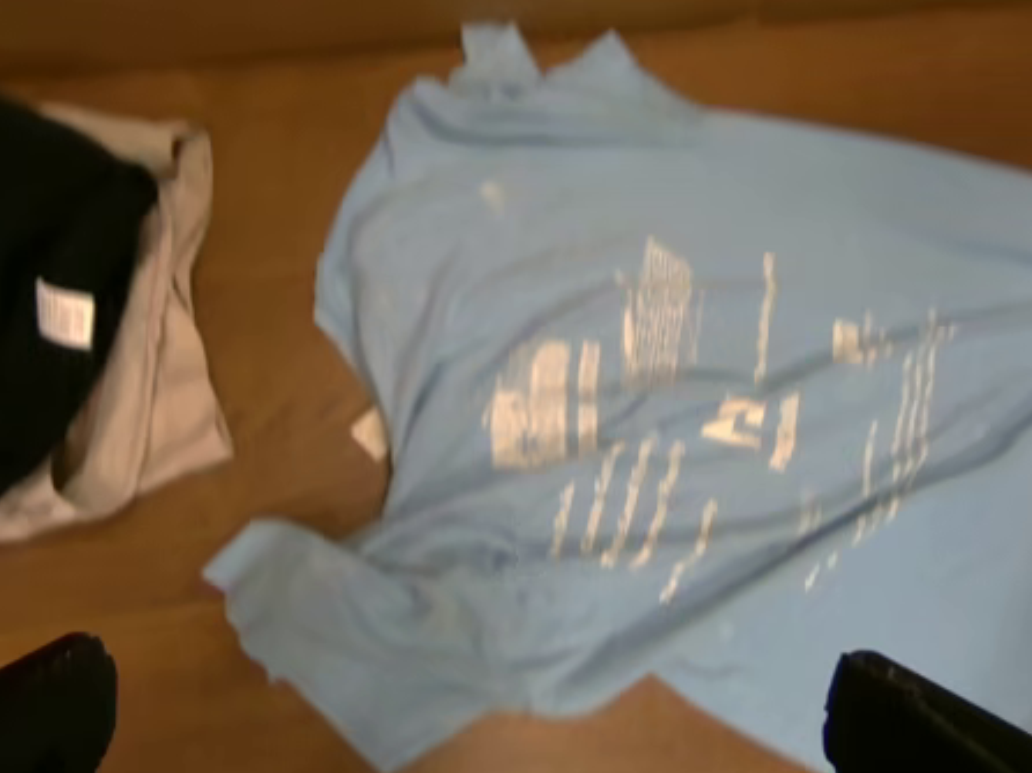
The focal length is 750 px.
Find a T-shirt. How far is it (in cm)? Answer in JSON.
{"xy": [783, 362], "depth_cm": 52.5}
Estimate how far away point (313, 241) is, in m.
0.518
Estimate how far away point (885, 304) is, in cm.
53.9
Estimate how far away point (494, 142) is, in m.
0.543
